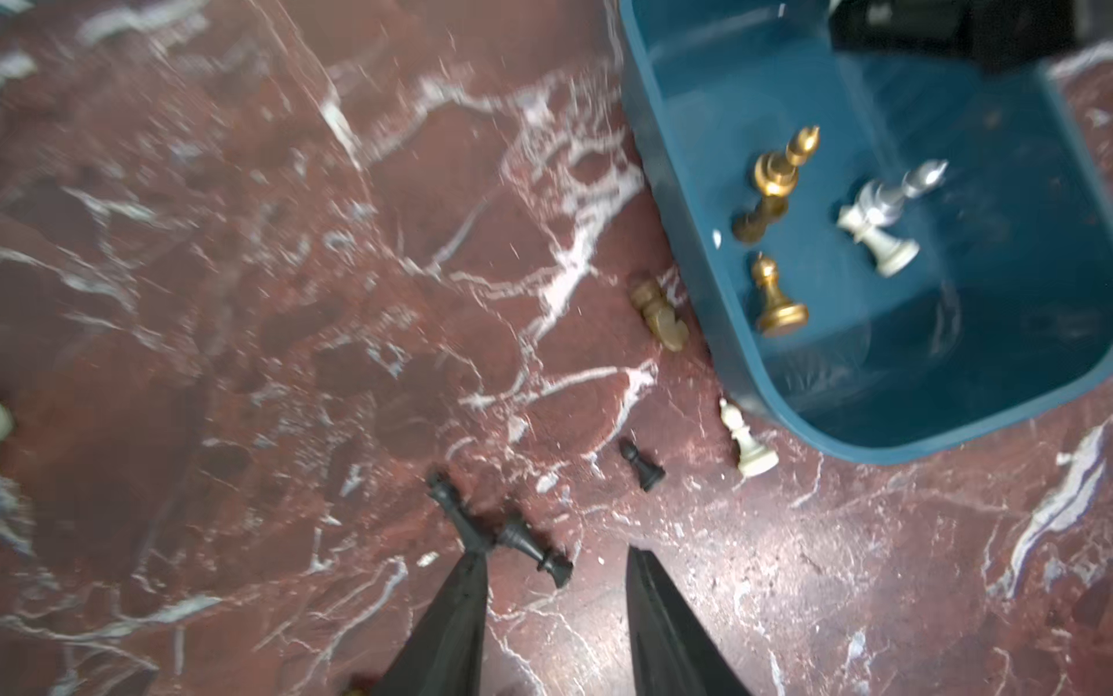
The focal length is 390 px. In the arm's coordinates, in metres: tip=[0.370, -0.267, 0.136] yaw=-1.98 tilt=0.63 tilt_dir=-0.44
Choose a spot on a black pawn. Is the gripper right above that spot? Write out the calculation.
Black pawn: pixel (645, 464)
Spot straight below the gripper: (550, 481)
Error right in the image ~ 0.050 m
Error up in the image ~ 0.010 m
Image right, in the arm's axes = (cos(yaw), sin(yaw)) = (cos(-1.98), sin(-1.98)) = (-0.398, -0.917)
Image up, in the arm's axes = (-sin(yaw), cos(yaw)) = (0.917, -0.398)
Move = error right * image right + error up * image up = 0.050 * (-0.398, -0.917) + 0.010 * (0.917, -0.398) = (-0.011, -0.050) m
New position = tip + move = (0.370, -0.267) + (-0.011, -0.050) = (0.359, -0.317) m
Length of the move = sqrt((-0.011)**2 + (-0.050)**2) = 0.051 m
Lined up (within 0.02 m)? 0.051 >= 0.02, so no
